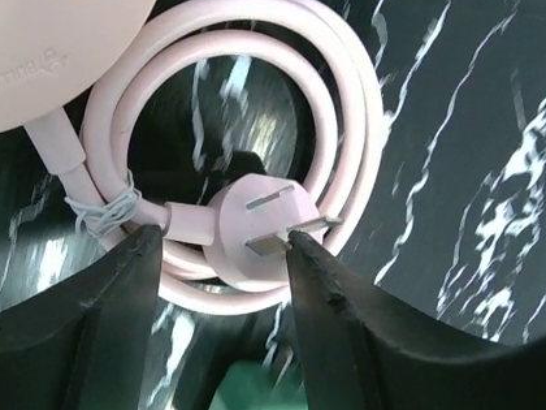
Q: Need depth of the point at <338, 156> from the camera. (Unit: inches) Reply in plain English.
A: From where the picture was taken, the point at <338, 156> is about 7.1 in away.
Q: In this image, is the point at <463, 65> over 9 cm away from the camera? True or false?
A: True
